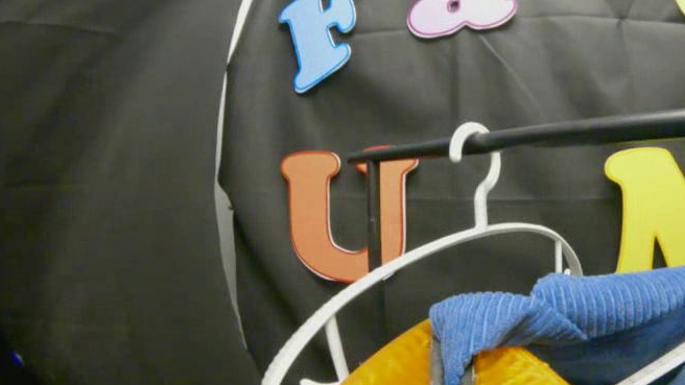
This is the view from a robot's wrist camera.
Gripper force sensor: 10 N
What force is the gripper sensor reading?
The gripper force sensor reads 10 N.

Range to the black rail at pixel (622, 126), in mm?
approx. 126 millimetres

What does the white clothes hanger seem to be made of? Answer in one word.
Plastic

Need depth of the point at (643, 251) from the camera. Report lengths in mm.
approx. 354 millimetres

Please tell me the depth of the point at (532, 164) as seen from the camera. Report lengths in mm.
approx. 464 millimetres

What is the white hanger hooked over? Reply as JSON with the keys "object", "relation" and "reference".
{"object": "white hanger", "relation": "on", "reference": "black rail"}

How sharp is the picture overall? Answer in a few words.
Slightly soft and grainy

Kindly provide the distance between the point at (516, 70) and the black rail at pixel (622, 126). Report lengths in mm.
approx. 421 millimetres

